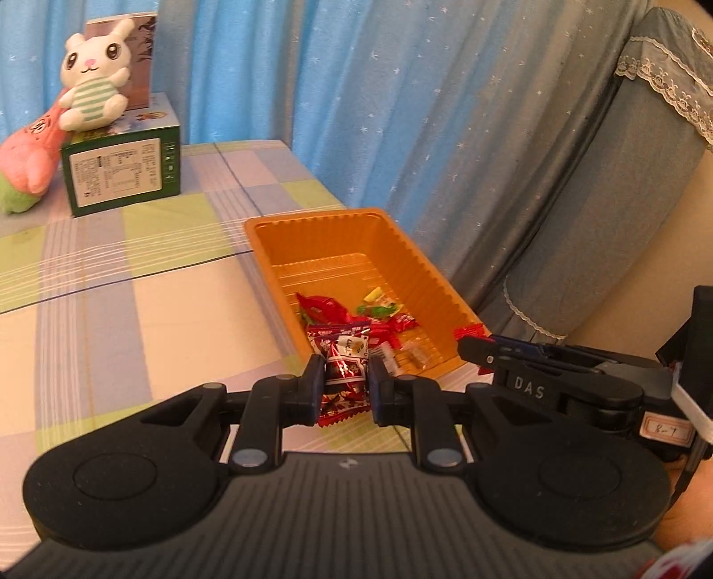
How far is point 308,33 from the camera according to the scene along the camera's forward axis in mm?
643

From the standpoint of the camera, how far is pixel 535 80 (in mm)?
775

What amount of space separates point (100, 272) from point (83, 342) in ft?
0.370

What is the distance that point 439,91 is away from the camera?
2.783 ft

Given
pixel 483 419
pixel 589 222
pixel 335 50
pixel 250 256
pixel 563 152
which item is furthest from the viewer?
pixel 563 152

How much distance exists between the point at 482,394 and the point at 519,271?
1.323 meters

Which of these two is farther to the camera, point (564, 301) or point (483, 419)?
point (564, 301)

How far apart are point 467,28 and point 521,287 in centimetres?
95.7

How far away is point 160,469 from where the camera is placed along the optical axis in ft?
0.166

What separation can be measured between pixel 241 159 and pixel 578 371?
70.3 cm

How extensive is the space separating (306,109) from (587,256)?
102.2 centimetres

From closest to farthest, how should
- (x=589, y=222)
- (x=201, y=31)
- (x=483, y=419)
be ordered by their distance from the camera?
1. (x=483, y=419)
2. (x=201, y=31)
3. (x=589, y=222)

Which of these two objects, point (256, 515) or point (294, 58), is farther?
point (294, 58)

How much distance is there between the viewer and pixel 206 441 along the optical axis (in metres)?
0.072

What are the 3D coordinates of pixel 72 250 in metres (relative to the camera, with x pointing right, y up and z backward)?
(-0.404, 0.046, -0.364)

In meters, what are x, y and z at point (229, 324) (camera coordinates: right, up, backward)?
(-0.138, -0.049, -0.370)

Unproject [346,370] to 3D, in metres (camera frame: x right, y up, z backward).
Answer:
(-0.001, -0.038, -0.140)

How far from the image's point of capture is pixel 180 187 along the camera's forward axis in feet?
1.754

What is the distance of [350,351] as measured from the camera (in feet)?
0.498

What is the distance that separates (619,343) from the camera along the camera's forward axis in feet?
3.539

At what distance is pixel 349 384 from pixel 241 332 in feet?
0.858

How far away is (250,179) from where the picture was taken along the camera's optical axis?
1.994 feet

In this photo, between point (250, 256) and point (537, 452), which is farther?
point (250, 256)
